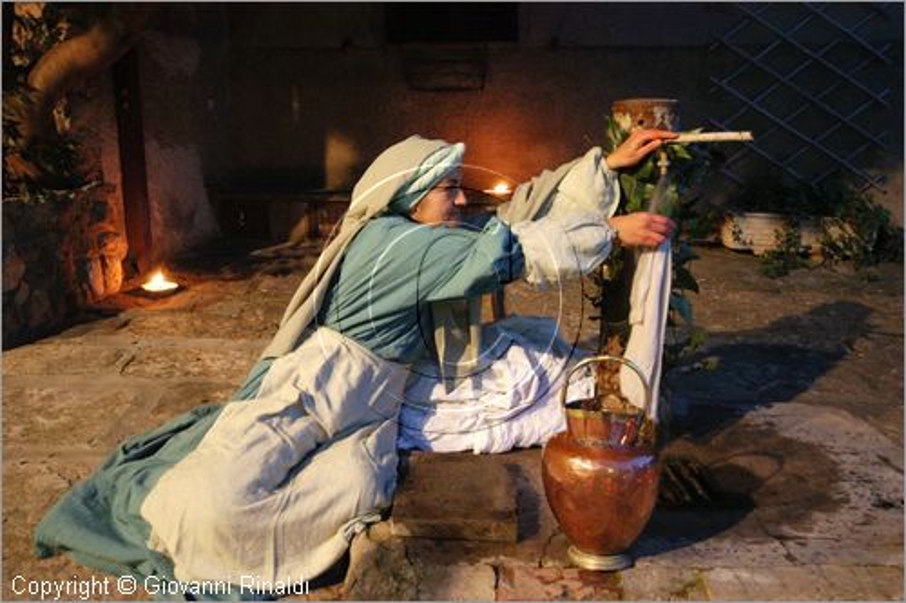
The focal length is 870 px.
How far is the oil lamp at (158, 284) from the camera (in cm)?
596.5
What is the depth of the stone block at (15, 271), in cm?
476.6
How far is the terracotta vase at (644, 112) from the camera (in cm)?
305.9
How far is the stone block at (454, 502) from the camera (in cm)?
264.1
